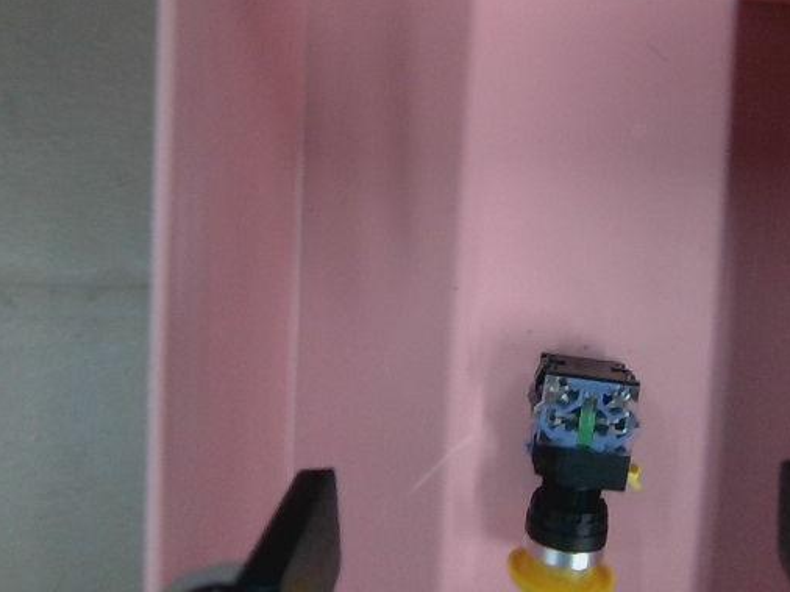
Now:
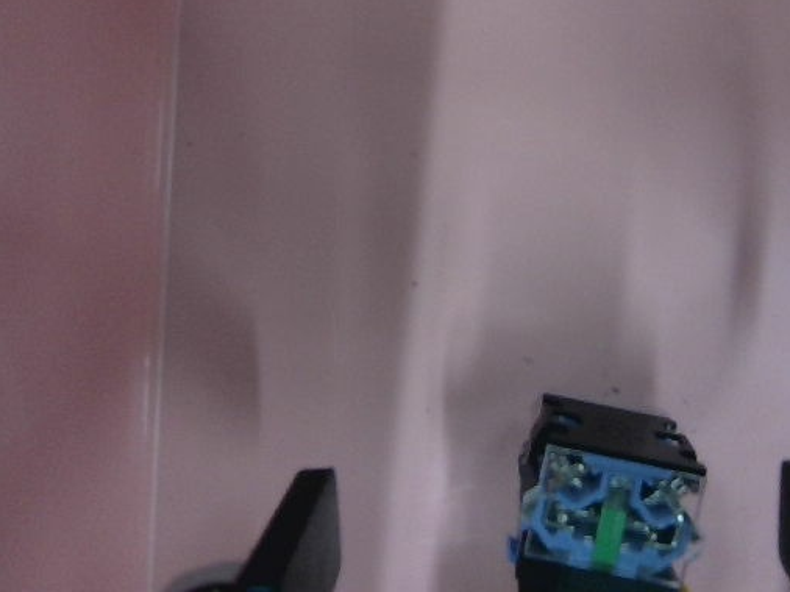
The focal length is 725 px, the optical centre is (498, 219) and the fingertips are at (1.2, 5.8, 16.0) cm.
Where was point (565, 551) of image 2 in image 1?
[561, 439]
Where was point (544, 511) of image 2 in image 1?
[546, 415]
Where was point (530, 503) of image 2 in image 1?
[538, 411]
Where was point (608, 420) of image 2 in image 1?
[582, 362]
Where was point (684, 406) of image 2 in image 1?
[628, 355]
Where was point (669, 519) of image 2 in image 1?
[620, 415]
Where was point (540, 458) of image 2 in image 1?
[542, 386]
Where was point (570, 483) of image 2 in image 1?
[561, 398]
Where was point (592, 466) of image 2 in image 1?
[573, 386]
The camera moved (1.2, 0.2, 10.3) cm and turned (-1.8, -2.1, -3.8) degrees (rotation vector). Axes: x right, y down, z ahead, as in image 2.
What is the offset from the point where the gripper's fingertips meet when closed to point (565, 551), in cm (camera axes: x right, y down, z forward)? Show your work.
Same point in image 1: (561, 439)
Lens distortion: small
Without the rotation = (561, 439) rotated by (1.8, 2.1, 3.8) degrees = (573, 420)
Parallax in y = 420 - 551 = -131 px
Pixels from centre = 420 - 219 = 201 px
Depth = (focal length * move down - pixels from centre * move ahead) / parallax = (725 * 0.2 - 201 * 10.3) / (-131) = (145 - 2070.3) / (-131) = -1925.3 / (-131) = 14.7 cm
Right of the camera = (x - centre x) * depth / focal length = (565 - 498) * 14.7 / 725 = 1.4 cm
Down from the camera = (y - centre y) * depth / focal length = (551 - 219) * 14.7 / 725 = 6.7 cm
Offset = (right, down, depth) - fingertips = (1.4, 6.7, 14.7) - (1.2, 5.8, 16.0) = (0.2, 0.9, -1.3) cm
Between the fingers? yes
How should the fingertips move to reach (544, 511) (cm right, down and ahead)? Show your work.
Same point in image 1: (546, 415)
Lens distortion: small
Without the rotation = (546, 415) rotated by (1.8, 2.1, 3.8) degrees = (560, 395)
Parallax in y = 395 - 511 = -116 px
Pixels from centre = 395 - 219 = 176 px
Depth = (focal length * move down - pixels from centre * move ahead) / parallax = (725 * 0.2 - 176 * 10.3) / (-116) = (145 - 1812.8) / (-116) = -1667.8 / (-116) = 14.4 cm
Right of the camera = (x - centre x) * depth / focal length = (544 - 498) * 14.4 / 725 = 0.9 cm
Down from the camera = (y - centre y) * depth / focal length = (511 - 219) * 14.4 / 725 = 5.8 cm
Offset = (right, down, depth) - fingertips = (0.9, 5.8, 14.4) - (1.2, 5.8, 16.0) = (-0.3, 0.0, -1.6) cm
Between the fingers? yes
